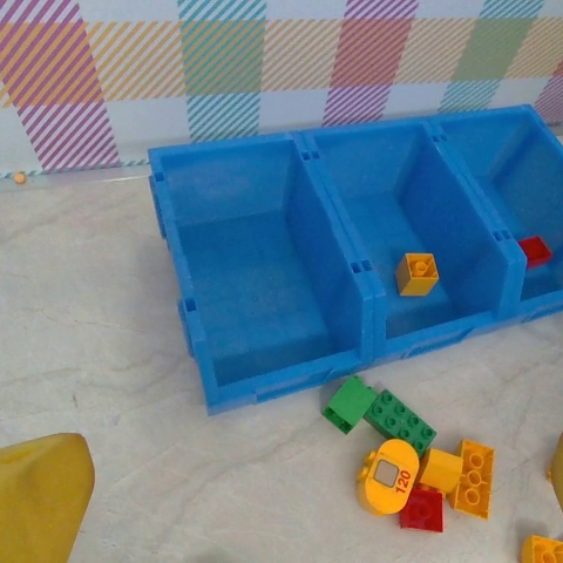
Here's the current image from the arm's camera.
Tell me the gap between the fingertips and the tray at pixel <265, 393>.
Answer: About 331 millimetres
